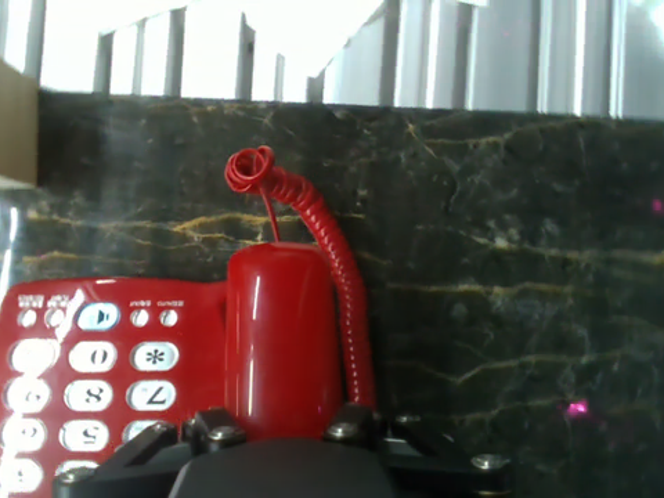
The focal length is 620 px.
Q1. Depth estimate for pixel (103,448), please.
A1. 0.287 m, roughly.

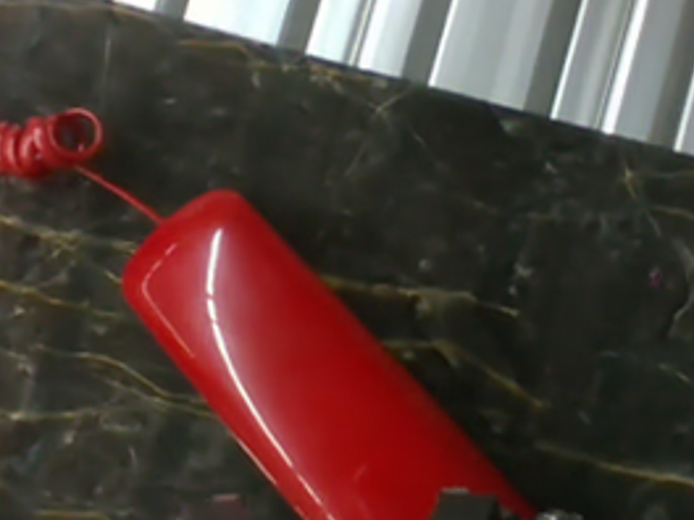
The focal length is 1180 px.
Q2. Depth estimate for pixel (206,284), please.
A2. 0.329 m, roughly.

